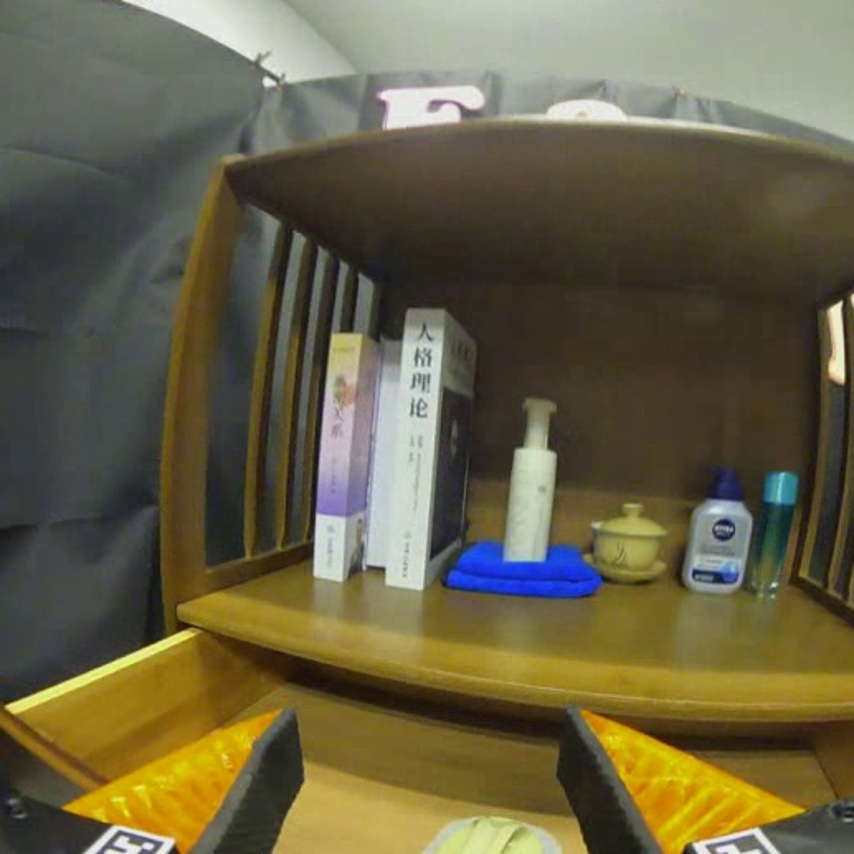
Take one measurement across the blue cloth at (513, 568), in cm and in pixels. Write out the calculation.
Real size ≈ 12.5 cm
Edge pixels: (455, 564), (599, 574)
Size in pixels = √((599 − 455)² + (574 − 564)²) = 144 px
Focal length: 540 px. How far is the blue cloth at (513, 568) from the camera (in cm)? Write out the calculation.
Depth = focal length × real size ÷ size in pixels = 540 × 12.5 ÷ 144 = 46.9 cm
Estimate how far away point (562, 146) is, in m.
0.276
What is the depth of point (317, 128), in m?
0.970
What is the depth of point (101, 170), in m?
0.645
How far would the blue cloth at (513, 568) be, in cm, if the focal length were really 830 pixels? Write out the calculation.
Depth = focal length × real size ÷ size in pixels = 830 × 12.5 ÷ 144 = 72.0 cm
